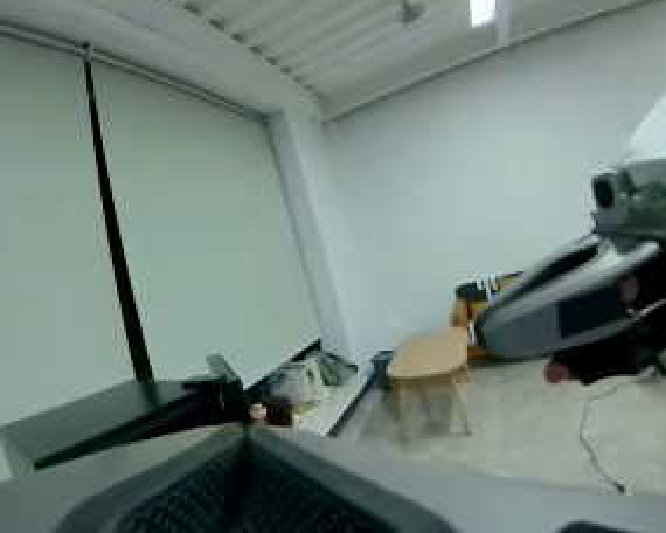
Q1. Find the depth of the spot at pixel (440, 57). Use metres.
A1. Approximately 3.194 m.

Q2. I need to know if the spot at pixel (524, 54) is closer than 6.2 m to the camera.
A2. Yes.

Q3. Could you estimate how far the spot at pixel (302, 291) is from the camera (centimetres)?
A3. Approximately 287.8 cm.

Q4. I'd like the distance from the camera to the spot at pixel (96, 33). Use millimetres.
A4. Approximately 1320 mm.

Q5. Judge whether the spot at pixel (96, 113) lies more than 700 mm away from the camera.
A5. Yes.

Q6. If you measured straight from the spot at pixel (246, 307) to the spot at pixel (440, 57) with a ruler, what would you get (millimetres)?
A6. Approximately 2998 mm.

